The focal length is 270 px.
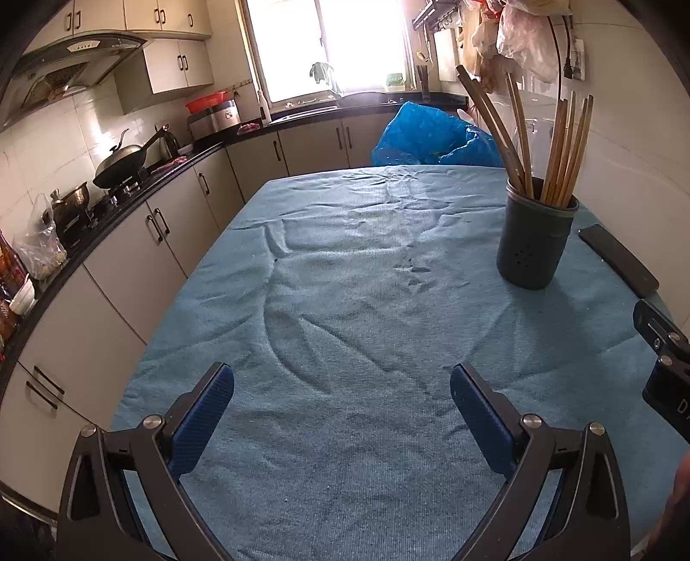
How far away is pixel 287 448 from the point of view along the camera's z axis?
163mm

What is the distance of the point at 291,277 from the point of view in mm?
307

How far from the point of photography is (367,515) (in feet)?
0.392

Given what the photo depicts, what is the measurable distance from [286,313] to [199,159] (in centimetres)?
130.8

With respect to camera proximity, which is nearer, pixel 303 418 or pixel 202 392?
pixel 202 392

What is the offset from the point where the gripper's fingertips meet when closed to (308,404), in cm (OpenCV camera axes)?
(-2.6, 5.4, 5.8)

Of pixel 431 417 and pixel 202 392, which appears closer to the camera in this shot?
pixel 202 392

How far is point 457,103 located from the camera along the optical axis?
1097 mm

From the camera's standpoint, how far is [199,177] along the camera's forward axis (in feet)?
3.765

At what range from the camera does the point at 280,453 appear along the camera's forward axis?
0.525 feet

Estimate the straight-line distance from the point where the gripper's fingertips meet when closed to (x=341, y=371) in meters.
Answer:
0.084

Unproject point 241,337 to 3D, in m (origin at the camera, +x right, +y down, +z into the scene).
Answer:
(-0.101, 0.049, 0.247)

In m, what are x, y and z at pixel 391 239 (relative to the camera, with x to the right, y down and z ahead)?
(0.063, -0.063, 0.334)

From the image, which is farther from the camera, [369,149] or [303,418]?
[369,149]

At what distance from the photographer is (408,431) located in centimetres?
16.3

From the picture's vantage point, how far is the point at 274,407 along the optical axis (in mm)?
189

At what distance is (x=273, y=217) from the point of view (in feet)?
1.424

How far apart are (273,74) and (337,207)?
1961mm

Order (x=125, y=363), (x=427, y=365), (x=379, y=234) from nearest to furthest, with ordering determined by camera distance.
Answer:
1. (x=427, y=365)
2. (x=379, y=234)
3. (x=125, y=363)

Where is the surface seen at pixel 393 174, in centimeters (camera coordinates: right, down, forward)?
(10.5, -23.5, 50.6)

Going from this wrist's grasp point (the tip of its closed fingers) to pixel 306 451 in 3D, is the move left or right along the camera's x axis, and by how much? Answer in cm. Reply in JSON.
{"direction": "left", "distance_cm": 2.5}

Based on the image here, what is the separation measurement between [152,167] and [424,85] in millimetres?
1914

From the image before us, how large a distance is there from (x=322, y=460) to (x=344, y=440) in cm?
2.1

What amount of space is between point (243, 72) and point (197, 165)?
3.418ft

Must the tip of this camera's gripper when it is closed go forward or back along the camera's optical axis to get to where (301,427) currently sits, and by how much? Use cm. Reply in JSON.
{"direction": "forward", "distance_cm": 4.4}

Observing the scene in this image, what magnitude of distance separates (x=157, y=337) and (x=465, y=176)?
0.595m

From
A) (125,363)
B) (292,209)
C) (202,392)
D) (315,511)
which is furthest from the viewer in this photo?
(125,363)
